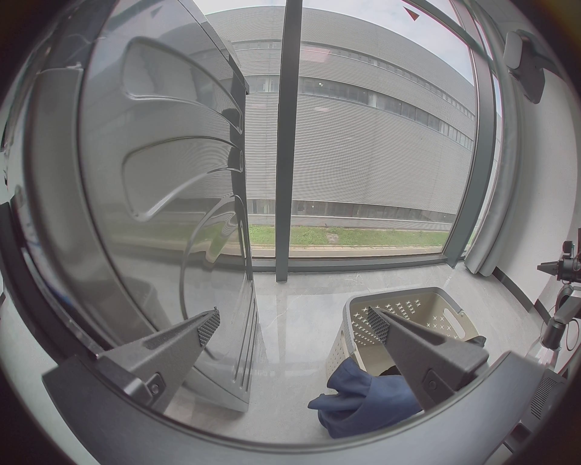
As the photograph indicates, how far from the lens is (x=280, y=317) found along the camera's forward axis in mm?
671

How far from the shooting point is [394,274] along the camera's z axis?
95.0 centimetres

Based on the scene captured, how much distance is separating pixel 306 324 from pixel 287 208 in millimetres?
524

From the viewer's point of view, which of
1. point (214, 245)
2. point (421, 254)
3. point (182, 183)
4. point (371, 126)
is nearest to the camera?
point (182, 183)

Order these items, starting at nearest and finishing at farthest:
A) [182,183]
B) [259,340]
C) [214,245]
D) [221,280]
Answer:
1. [182,183]
2. [214,245]
3. [221,280]
4. [259,340]

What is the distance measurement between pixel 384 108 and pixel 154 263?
104.1cm

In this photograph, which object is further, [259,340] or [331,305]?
[331,305]

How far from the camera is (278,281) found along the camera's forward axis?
87.9 cm

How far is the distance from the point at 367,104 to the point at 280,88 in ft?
1.522

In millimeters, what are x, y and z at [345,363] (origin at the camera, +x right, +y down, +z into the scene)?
(107, 252, 238)

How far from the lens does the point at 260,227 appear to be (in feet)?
2.866

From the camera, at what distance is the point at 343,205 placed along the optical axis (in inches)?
33.98

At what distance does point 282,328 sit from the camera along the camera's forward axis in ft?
2.042

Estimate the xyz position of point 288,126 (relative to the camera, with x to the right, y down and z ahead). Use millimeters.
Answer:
(-3, -405, 533)

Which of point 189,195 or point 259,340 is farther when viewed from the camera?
point 259,340

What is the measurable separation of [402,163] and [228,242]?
1.000 metres

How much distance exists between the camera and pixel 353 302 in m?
0.360

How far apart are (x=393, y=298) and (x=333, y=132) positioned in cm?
74.8

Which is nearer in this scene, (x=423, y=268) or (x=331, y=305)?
(x=331, y=305)

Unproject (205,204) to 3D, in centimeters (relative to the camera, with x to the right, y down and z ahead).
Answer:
(-10.4, -3.4, 17.9)

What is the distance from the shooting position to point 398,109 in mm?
610

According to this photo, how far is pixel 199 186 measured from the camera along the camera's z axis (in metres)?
0.162

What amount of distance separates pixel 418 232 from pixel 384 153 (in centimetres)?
67.5
